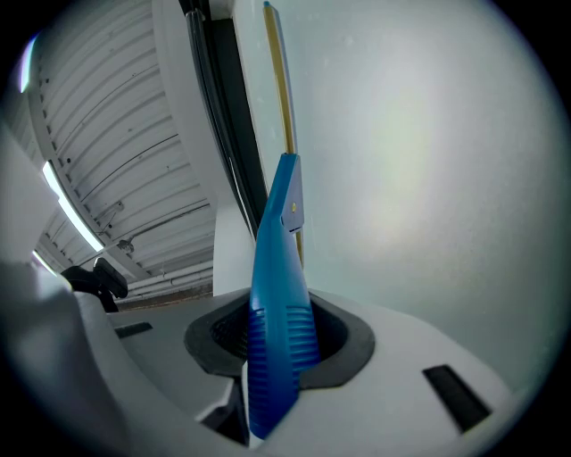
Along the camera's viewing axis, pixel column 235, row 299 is 7.3 cm out.
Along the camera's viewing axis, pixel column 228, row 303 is 6.8 cm out.
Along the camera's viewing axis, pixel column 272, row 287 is 6.9 cm out.
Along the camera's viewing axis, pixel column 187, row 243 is 159.7 cm out.
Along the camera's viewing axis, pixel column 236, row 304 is 6.9 cm out.
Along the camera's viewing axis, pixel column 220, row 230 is 81.1 cm out.
